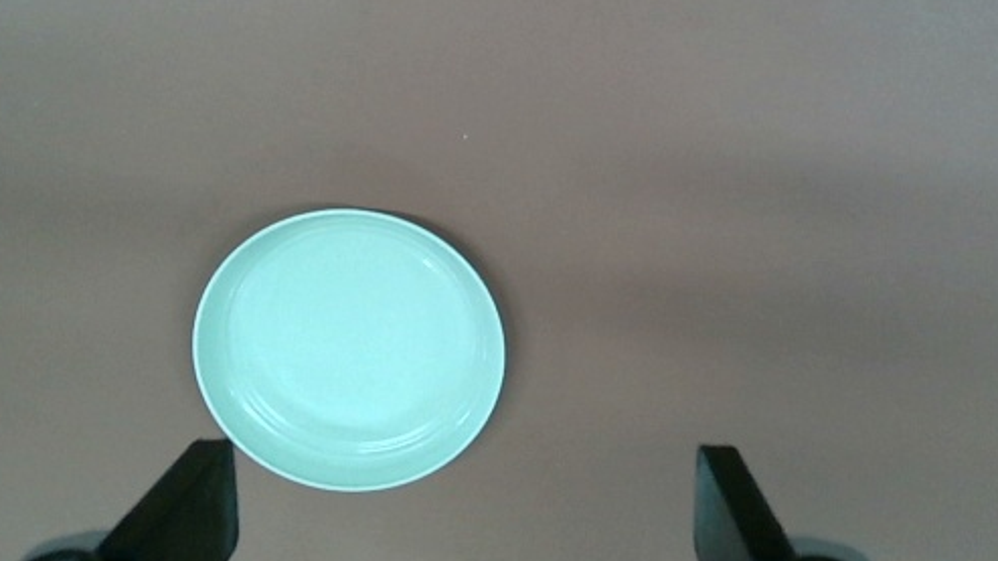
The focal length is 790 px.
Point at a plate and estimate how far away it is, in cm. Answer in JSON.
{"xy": [347, 335], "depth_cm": 52.1}
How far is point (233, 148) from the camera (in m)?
0.49
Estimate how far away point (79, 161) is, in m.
0.49
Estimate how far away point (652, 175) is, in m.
0.50
